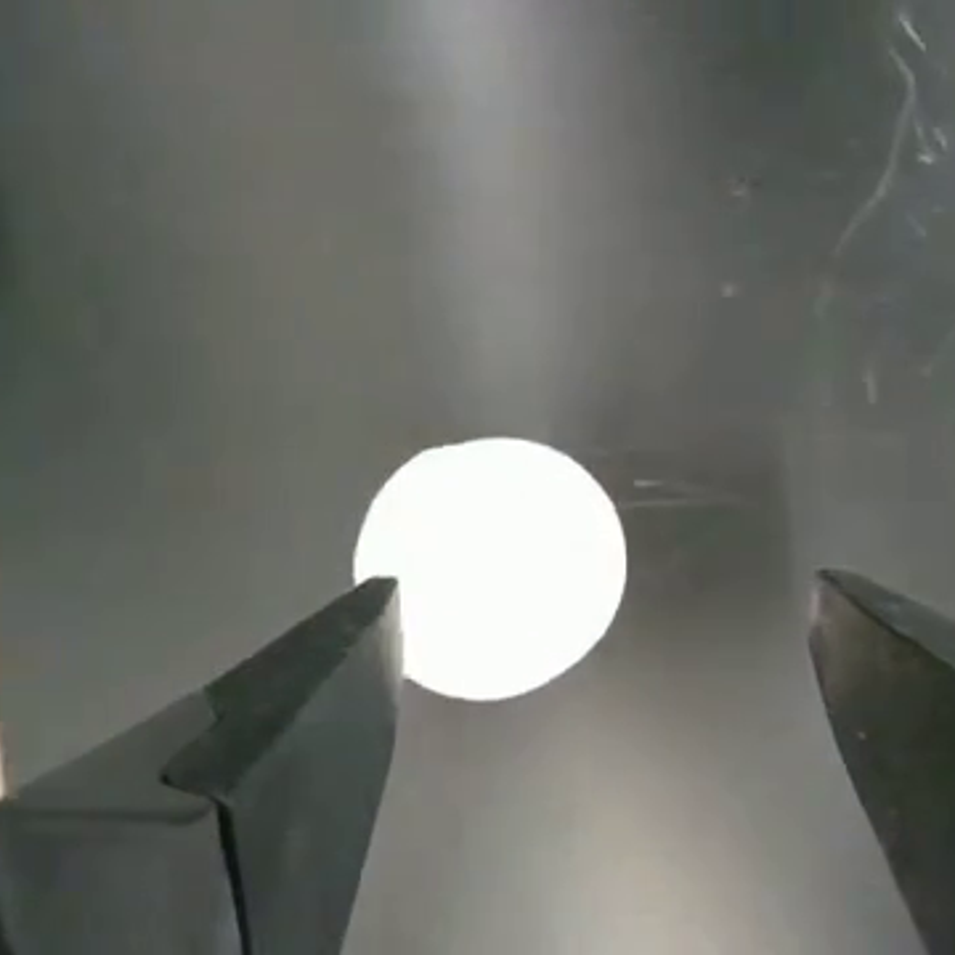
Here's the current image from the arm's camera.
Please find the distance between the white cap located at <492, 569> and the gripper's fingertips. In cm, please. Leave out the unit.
4.3
